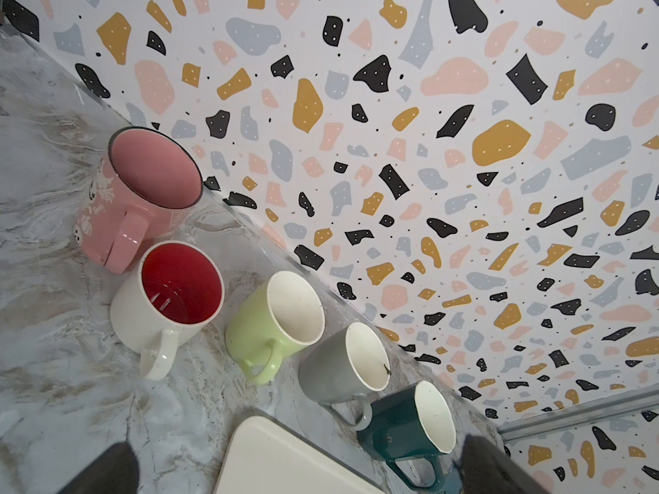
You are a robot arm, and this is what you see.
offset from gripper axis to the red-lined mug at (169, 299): 145 mm left, then 118 mm down.
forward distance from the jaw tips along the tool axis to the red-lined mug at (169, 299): 259 mm.
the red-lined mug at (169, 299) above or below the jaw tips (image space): Above.
